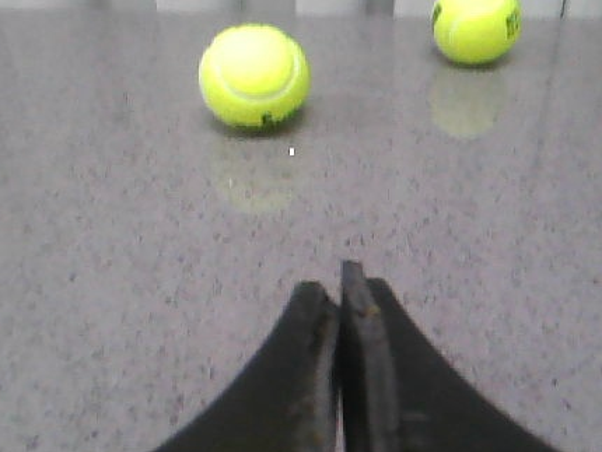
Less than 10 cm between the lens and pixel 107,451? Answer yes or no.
No
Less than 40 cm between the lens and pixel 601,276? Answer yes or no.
Yes
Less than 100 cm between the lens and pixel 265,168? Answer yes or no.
Yes
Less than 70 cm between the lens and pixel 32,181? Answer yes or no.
Yes
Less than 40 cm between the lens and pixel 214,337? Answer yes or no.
Yes
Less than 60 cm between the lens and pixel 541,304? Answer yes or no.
Yes
